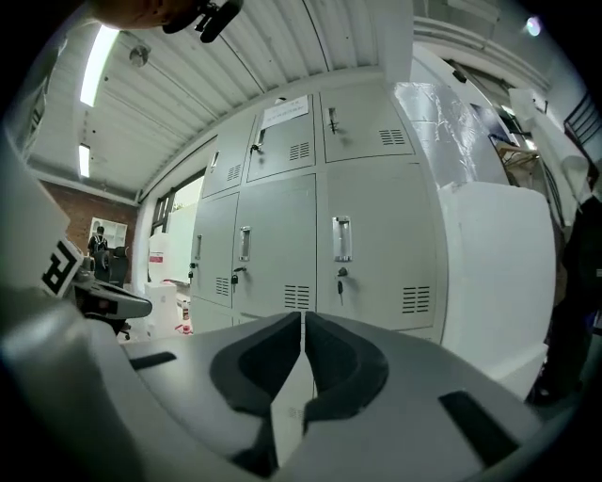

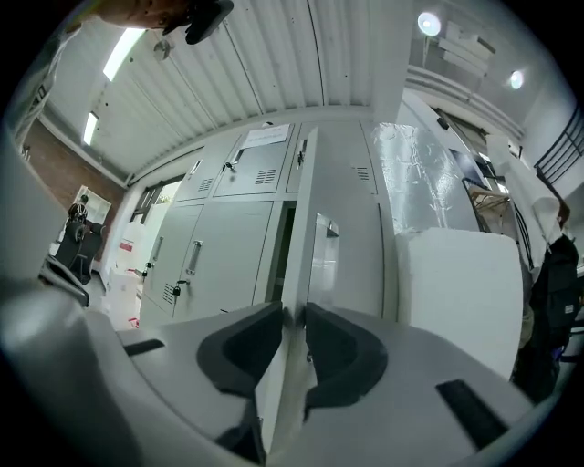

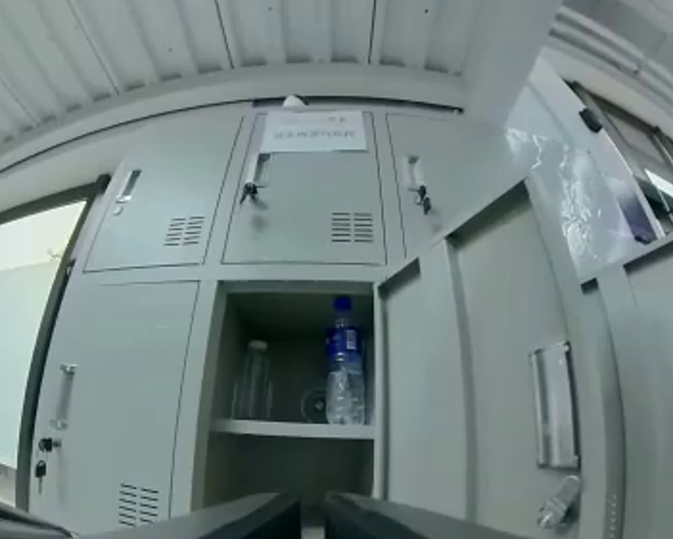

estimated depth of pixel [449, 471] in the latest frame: 8.6 in.
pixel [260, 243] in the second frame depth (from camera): 14.0 in.
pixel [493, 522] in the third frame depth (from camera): 6.5 in.
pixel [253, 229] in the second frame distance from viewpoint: 14.8 in.
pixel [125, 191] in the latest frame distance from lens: 21.8 in.
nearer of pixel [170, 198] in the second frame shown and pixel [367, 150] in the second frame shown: Pixel [367, 150] in the second frame shown.
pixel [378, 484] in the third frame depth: 11.5 in.
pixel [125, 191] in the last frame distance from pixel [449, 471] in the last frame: 29.5 in.
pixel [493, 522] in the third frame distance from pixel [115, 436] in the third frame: 18.9 in.
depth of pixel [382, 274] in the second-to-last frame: 10.3 in.
